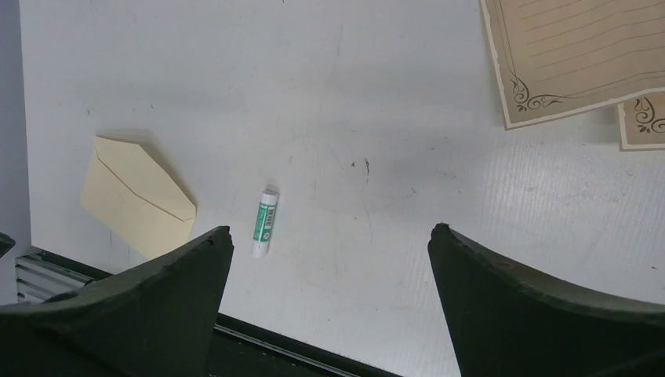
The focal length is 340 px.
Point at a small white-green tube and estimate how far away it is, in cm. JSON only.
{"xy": [264, 221], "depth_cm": 40.5}
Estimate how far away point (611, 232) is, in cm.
29.8
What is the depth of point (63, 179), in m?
0.563
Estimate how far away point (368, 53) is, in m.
0.354
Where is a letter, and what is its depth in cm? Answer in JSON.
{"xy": [572, 55], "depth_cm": 27.7}
